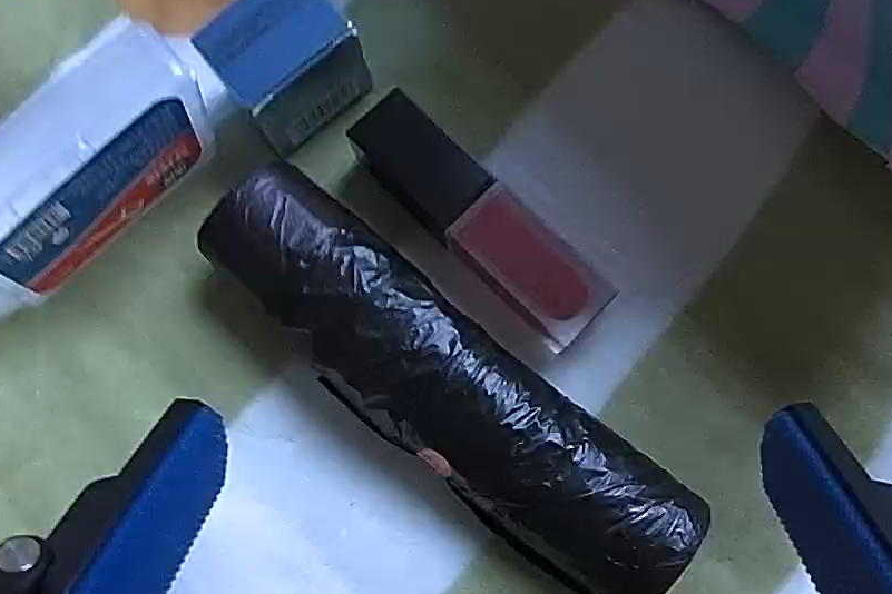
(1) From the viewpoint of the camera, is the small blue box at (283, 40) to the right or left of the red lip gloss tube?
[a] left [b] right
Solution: [a]
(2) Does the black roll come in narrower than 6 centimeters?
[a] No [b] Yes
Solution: [b]
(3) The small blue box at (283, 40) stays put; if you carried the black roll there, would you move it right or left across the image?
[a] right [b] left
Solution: [b]
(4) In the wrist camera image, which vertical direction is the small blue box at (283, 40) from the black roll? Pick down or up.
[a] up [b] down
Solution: [a]
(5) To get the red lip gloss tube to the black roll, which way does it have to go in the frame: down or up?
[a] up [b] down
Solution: [b]
